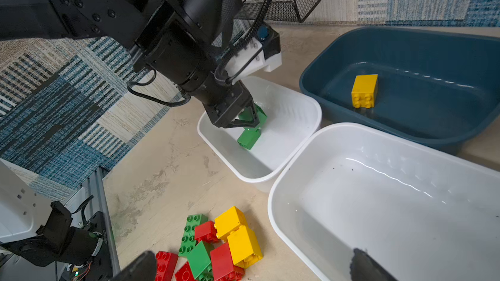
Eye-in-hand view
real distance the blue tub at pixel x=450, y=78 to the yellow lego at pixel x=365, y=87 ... 11 centimetres
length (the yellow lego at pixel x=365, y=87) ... 5 centimetres
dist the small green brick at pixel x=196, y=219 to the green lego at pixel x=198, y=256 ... 7 centimetres
